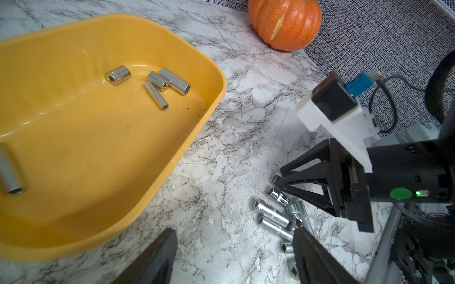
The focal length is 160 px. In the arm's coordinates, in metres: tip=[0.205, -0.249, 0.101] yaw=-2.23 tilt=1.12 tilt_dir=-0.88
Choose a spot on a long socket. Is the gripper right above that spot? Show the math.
Long socket: pixel (267, 210)
Spot straight below the gripper: (197, 245)
Gap right in the image ≈ 0.081 m
Gap up in the image ≈ 0.036 m
Image right, in the arm's axes = (cos(yaw), sin(yaw)) = (cos(-2.23), sin(-2.23)) = (-0.612, -0.790)
Image up, in the arm's axes = (-sin(yaw), cos(yaw)) = (0.790, -0.612)
Move = gap right · image right + gap up · image up = 0.081 · (-0.612, -0.790) + 0.036 · (0.790, -0.612) = (-0.021, -0.086) m
New position = tip + move = (0.205, -0.249) + (-0.021, -0.086) = (0.184, -0.335) m
Distance to move = √((-0.021)² + (-0.086)²) = 0.089 m
Lined up (within 0.02 m)? 0.089 ≥ 0.02, so no
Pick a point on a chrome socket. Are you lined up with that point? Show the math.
Chrome socket: pixel (119, 74)
Spot straight below the gripper: (197, 245)
Gap right in the image ≈ -0.127 m
Gap up in the image ≈ 0.171 m
Image right, in the arm's axes = (cos(yaw), sin(yaw)) = (cos(-2.23), sin(-2.23)) = (-0.612, -0.790)
Image up, in the arm's axes = (-sin(yaw), cos(yaw)) = (0.790, -0.612)
Move = gap right · image right + gap up · image up = -0.127 · (-0.612, -0.790) + 0.171 · (0.790, -0.612) = (0.213, -0.004) m
New position = tip + move = (0.205, -0.249) + (0.213, -0.004) = (0.418, -0.253) m
Distance to move = √(0.213² + (-0.004)²) = 0.213 m
Lined up (within 0.02 m)? 0.213 ≥ 0.02, so no
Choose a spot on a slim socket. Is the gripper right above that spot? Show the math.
Slim socket: pixel (155, 95)
Spot straight below the gripper: (197, 245)
Gap right in the image ≈ -0.081 m
Gap up in the image ≈ 0.159 m
Image right, in the arm's axes = (cos(yaw), sin(yaw)) = (cos(-2.23), sin(-2.23)) = (-0.612, -0.790)
Image up, in the arm's axes = (-sin(yaw), cos(yaw)) = (0.790, -0.612)
Move = gap right · image right + gap up · image up = -0.081 · (-0.612, -0.790) + 0.159 · (0.790, -0.612) = (0.175, -0.033) m
New position = tip + move = (0.205, -0.249) + (0.175, -0.033) = (0.380, -0.282) m
Distance to move = √(0.175² + (-0.033)²) = 0.178 m
Lined up (within 0.02 m)? 0.178 ≥ 0.02, so no
